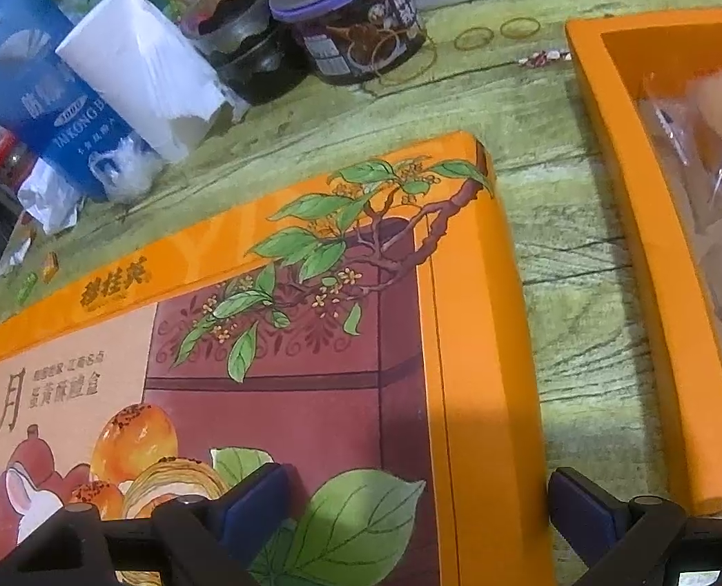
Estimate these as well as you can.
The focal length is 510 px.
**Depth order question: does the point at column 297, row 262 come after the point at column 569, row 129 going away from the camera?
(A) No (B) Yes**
A

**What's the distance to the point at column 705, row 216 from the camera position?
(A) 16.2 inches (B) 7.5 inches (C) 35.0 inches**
B

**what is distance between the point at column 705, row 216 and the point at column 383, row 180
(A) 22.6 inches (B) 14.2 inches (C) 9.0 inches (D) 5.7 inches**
D

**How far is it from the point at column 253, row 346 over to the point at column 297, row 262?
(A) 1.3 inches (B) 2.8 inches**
A

